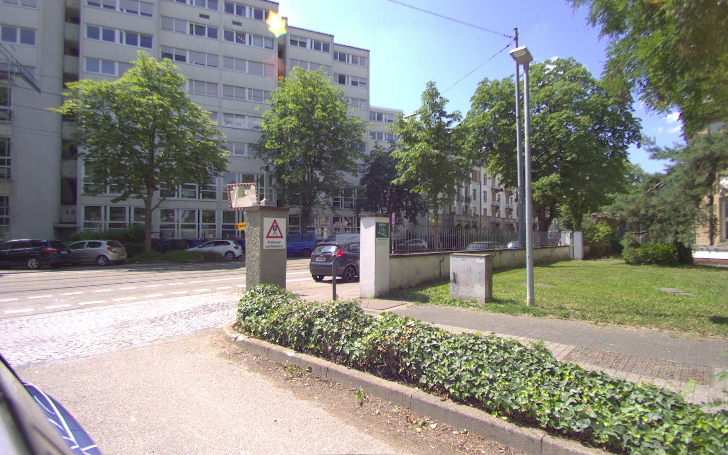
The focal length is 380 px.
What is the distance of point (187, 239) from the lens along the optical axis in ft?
119

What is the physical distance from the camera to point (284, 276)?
6.58 metres

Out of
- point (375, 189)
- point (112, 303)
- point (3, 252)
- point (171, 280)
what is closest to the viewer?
point (112, 303)

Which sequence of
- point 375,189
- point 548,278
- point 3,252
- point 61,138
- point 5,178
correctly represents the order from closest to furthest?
point 548,278
point 3,252
point 5,178
point 61,138
point 375,189

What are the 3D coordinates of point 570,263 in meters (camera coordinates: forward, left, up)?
(18.44, -10.33, -1.78)

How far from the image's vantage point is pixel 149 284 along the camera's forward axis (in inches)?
503

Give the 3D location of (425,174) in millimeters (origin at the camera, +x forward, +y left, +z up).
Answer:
(19153, -3402, 2528)

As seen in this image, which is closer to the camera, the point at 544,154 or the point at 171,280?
the point at 171,280

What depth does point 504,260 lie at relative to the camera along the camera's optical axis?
47.6 ft

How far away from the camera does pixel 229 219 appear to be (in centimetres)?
4179

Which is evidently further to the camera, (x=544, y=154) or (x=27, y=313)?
(x=544, y=154)

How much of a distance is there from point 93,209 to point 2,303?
30.8 meters

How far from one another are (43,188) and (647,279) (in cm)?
3677

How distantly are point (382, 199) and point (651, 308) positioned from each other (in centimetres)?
3403

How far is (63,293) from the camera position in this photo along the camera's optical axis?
1087 cm

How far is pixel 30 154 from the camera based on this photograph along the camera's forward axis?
26.3m

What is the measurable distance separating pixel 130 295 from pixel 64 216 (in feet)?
92.1

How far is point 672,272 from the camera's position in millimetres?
13626

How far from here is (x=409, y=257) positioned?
960 centimetres

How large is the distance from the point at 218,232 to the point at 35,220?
13.8 metres

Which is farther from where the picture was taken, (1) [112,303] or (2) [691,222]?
(2) [691,222]

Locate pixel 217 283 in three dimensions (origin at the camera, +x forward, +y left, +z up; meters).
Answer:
(13.10, 4.90, -1.93)

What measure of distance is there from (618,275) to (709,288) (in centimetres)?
305
